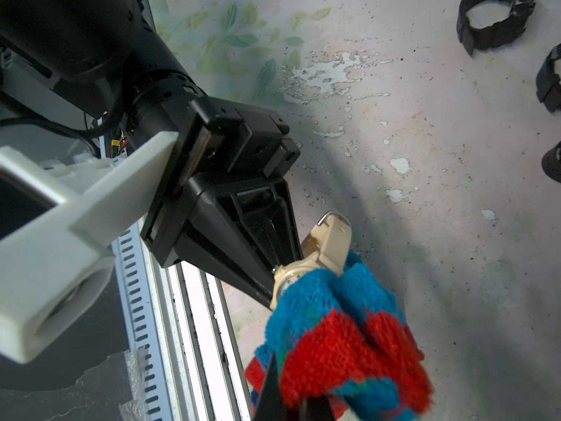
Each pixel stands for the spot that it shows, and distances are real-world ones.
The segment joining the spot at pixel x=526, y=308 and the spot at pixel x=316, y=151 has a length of twenty-six centimetres.
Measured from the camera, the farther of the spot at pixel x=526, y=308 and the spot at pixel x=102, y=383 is the spot at pixel x=102, y=383.
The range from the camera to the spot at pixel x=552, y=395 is twenty centimetres.
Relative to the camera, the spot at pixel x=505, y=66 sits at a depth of twenty-seven centimetres.
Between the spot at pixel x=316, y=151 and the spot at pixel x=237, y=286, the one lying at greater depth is the spot at pixel x=316, y=151.
